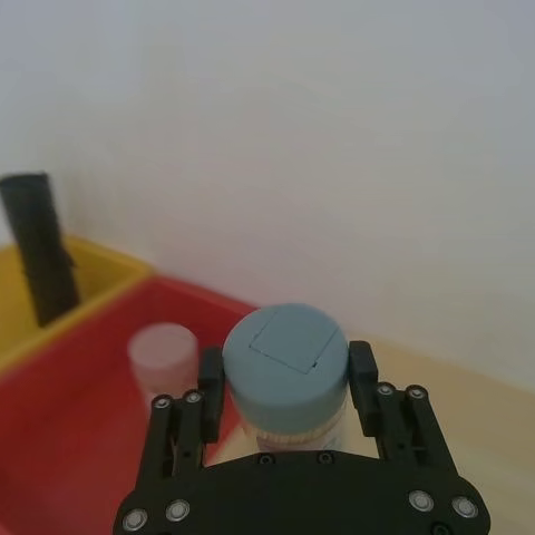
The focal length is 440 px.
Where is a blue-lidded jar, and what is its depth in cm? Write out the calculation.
Location: (285, 356)
Edges: (227, 378), (345, 375)
Apparent size = √((345 − 227)² + (378 − 375)²) = 118 px
Physical size ≈ 4.3 cm
Depth = focal length × physical size / apparent size = 440 × 4.3 / 118 = 16.0 cm
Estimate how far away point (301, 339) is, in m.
0.17
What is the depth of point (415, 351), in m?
0.34
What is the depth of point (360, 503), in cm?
10.2
